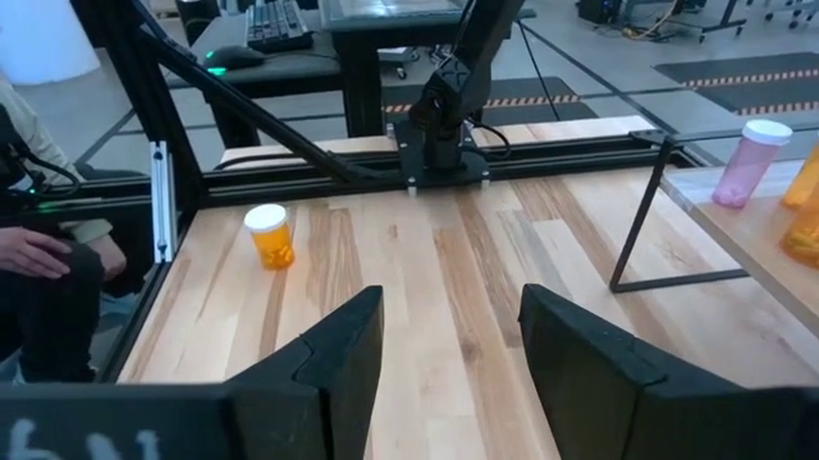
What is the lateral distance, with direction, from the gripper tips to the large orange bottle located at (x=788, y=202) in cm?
27.2 cm right.
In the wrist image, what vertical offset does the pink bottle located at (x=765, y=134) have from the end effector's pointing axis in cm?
2.0 cm up.
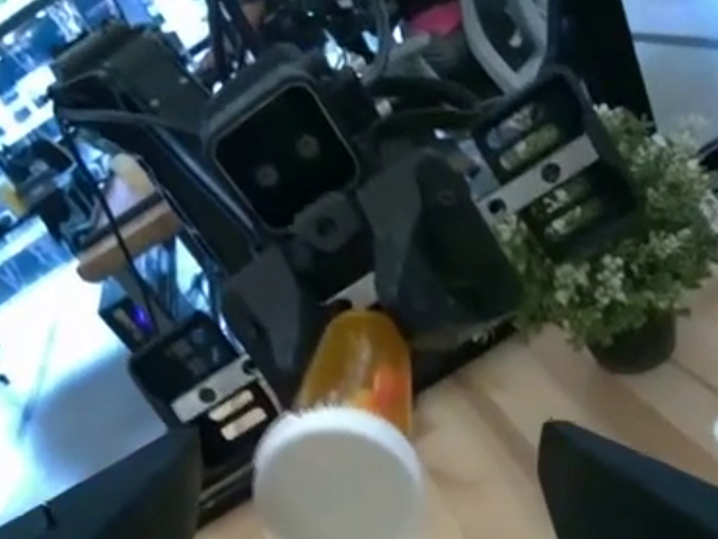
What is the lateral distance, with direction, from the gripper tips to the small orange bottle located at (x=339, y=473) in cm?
0.5 cm left.
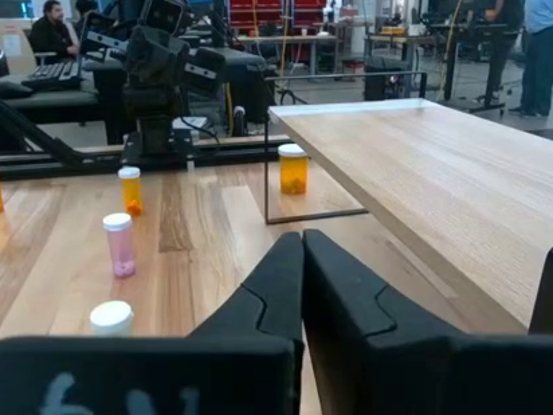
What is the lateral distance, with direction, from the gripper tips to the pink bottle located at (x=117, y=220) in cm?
15.0 cm left.
